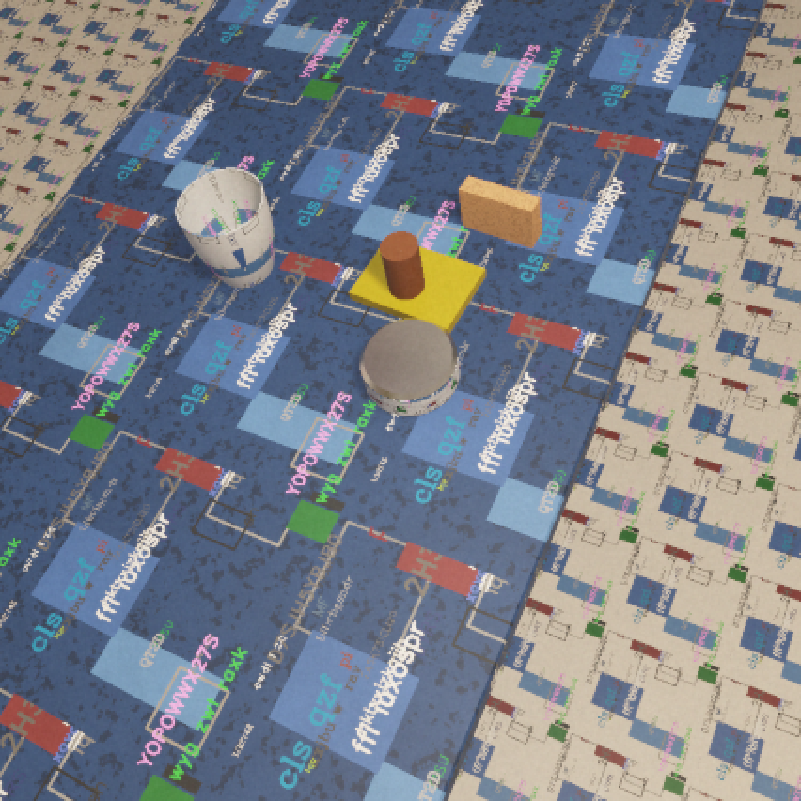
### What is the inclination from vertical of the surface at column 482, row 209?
0°.

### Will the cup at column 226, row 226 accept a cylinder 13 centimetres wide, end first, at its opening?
No.

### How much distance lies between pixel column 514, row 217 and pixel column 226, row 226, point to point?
29 centimetres.

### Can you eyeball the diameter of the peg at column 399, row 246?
3 centimetres.

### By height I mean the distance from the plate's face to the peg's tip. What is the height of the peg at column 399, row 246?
6 centimetres.

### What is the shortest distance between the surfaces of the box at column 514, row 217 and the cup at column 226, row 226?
18 centimetres.

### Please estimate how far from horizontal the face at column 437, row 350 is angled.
0°.

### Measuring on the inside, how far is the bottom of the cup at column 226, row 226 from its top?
9 centimetres.

